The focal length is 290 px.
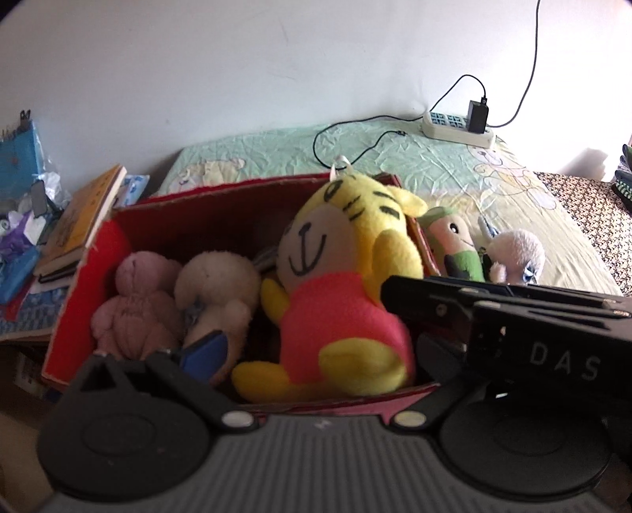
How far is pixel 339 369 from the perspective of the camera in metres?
0.137

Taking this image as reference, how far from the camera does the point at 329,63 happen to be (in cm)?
52.6

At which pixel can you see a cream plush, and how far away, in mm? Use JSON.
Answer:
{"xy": [217, 284], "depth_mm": 211}

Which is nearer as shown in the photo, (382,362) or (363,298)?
(382,362)

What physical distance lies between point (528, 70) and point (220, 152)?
32.67 inches

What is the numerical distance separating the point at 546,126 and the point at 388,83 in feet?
1.816

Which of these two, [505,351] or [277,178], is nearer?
[505,351]

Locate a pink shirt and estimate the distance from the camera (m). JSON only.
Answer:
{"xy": [340, 284], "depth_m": 0.171}

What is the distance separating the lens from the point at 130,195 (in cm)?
51.8

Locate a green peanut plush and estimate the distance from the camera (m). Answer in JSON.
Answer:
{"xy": [458, 245], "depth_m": 0.281}

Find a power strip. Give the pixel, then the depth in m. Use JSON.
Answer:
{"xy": [458, 126], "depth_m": 0.555}

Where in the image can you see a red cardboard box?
(71, 300)

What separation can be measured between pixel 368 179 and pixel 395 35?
52.9cm

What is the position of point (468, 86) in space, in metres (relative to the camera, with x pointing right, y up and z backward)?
(0.357, 0.444, -0.579)

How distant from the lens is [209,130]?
1.967 ft

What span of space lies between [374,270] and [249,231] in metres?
0.165

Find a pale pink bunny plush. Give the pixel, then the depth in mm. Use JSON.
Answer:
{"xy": [514, 257], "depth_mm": 272}

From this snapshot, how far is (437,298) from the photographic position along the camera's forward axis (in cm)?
11.3

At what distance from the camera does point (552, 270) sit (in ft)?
1.097

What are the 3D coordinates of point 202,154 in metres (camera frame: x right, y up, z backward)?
(-0.271, 0.238, -0.574)

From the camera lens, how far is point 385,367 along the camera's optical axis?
133 mm

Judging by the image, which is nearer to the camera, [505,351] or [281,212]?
[505,351]

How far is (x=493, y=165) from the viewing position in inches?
20.06
